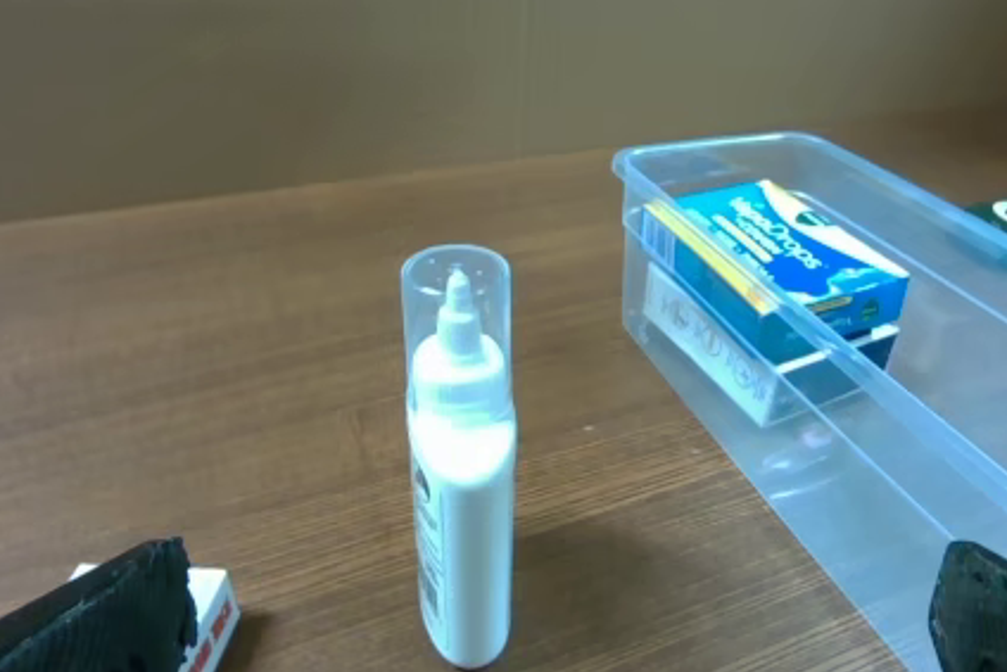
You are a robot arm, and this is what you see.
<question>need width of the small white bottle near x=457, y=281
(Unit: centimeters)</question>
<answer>2.8 centimeters</answer>
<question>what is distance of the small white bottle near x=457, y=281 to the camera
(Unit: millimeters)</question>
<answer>203 millimeters</answer>
